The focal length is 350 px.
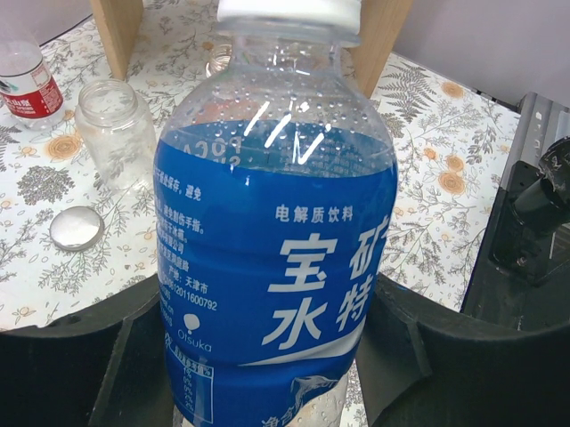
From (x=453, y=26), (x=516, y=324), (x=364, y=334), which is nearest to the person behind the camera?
(x=364, y=334)

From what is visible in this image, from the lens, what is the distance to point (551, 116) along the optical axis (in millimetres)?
610

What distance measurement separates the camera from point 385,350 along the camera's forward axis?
0.09 m

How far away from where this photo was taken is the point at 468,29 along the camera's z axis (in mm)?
606

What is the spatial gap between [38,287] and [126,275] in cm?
8.5

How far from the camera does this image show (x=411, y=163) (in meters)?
0.51

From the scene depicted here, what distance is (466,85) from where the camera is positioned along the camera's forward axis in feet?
2.18

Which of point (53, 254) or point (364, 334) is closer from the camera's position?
point (364, 334)

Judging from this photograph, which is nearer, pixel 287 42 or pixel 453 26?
pixel 287 42

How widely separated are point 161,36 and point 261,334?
0.64 meters

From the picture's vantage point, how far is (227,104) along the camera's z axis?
0.233 feet

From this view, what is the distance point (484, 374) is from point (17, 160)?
1.721ft

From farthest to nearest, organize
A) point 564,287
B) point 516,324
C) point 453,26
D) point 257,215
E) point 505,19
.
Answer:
point 453,26, point 505,19, point 564,287, point 516,324, point 257,215

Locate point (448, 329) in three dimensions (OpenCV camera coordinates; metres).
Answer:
(0.034, 0.023, 0.070)

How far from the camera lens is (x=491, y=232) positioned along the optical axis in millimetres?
462

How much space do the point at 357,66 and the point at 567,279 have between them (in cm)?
43.8

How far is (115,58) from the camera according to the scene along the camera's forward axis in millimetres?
484

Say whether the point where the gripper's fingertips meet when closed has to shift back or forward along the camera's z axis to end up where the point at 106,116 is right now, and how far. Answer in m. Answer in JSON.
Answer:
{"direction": "forward", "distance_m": 0.177}

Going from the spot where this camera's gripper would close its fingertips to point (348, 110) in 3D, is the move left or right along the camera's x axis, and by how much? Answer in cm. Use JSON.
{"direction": "right", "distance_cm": 1.7}

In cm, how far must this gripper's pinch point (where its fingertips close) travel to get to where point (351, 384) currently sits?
25.9

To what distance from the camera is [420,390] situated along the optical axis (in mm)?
69

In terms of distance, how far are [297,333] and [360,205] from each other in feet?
0.10

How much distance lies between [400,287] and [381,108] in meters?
0.52

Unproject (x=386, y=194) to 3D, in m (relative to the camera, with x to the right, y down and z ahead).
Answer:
(0.024, -0.005, 0.077)

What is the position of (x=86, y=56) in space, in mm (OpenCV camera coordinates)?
(-297, -249, 536)

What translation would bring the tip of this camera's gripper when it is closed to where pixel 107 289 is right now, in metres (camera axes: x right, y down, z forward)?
(-0.177, 0.058, 0.213)
